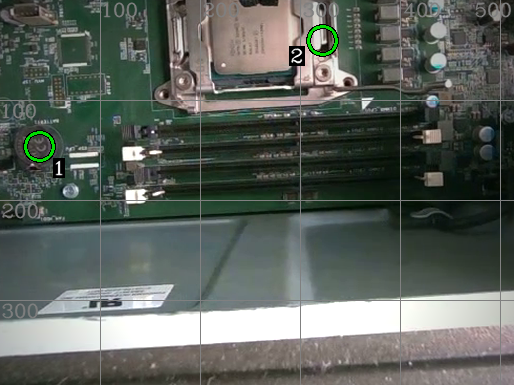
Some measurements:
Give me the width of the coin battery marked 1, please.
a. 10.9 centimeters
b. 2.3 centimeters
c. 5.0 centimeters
b. 2.3 centimeters
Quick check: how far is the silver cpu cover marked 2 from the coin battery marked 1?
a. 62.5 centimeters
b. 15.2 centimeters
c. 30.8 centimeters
b. 15.2 centimeters
